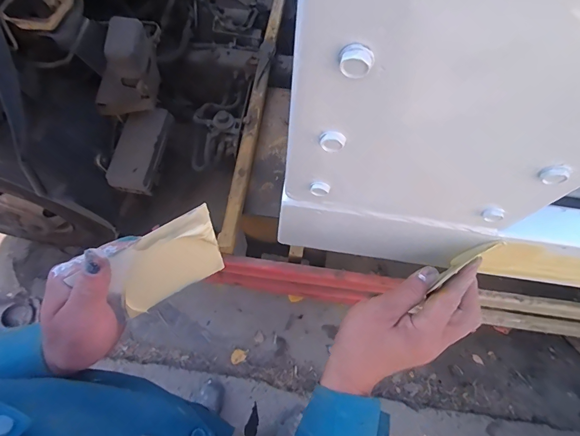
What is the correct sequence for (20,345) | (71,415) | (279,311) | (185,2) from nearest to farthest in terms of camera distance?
(71,415), (20,345), (185,2), (279,311)

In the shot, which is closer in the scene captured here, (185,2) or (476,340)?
(185,2)

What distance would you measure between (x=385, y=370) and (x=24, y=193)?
1.147 meters

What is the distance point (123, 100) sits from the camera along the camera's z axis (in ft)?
3.290

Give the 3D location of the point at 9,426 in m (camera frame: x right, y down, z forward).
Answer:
(-0.178, 0.132, 0.226)

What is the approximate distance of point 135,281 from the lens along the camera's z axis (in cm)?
32.9

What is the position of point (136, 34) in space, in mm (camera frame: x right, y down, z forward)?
(-368, -438, 850)

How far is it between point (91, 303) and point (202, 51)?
1.089m

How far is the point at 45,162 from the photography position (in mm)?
1010

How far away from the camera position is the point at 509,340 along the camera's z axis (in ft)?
4.940

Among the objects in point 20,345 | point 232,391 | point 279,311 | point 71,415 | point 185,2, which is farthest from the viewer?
point 279,311

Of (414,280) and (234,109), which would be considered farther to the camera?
(234,109)

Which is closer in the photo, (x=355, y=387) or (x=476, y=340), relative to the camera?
(x=355, y=387)

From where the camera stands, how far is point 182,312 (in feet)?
5.048

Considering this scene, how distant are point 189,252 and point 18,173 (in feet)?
3.088

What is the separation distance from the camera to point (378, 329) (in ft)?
1.084

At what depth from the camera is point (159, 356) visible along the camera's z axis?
1.468m

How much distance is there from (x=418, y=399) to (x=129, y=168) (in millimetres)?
1374

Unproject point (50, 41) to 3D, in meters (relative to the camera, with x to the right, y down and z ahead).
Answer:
(-0.588, -0.432, 0.872)

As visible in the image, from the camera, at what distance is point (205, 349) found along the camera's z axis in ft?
4.892

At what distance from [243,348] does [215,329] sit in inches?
5.70

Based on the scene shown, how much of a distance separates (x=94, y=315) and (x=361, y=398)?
255mm

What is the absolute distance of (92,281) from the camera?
0.289m
